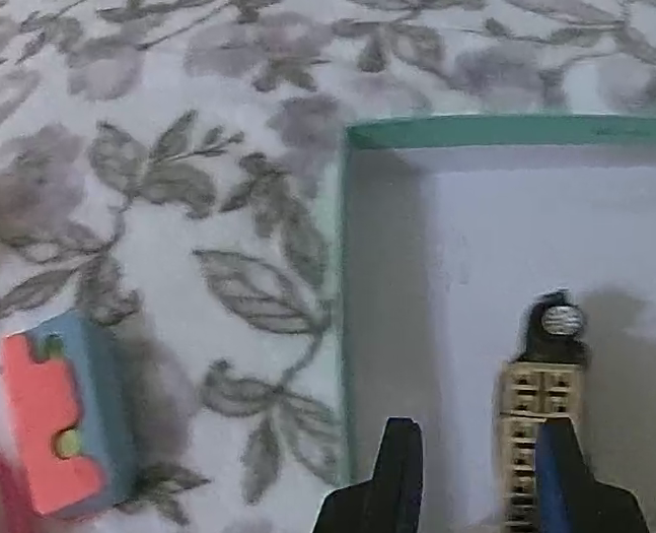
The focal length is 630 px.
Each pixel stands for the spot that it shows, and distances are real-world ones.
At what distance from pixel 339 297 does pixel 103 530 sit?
0.385ft

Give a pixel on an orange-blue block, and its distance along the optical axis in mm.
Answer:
[70, 428], 196 mm

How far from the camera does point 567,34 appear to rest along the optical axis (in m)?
0.294

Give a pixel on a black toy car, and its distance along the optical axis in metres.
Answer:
(556, 321), 0.179 metres

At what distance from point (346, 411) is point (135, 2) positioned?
277 mm

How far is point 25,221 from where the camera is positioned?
10.43 inches

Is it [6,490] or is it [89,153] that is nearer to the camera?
[6,490]

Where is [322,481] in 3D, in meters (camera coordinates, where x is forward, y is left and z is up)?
(0.197, 0.004, -0.070)

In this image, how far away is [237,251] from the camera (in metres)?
0.245

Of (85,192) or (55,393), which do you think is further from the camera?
(85,192)

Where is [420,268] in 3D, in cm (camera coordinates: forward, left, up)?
(22.9, -3.4, -0.1)

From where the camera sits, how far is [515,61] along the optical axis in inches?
10.75

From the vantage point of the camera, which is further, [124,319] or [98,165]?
[98,165]

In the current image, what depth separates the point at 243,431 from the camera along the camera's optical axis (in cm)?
20.9

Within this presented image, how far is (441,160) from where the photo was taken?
0.244 metres

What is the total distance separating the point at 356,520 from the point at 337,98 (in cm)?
22.2

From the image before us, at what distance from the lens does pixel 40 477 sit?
187 millimetres

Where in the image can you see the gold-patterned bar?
(521, 472)

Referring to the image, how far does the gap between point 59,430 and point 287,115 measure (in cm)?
16.4

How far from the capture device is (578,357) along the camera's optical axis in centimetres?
17.4
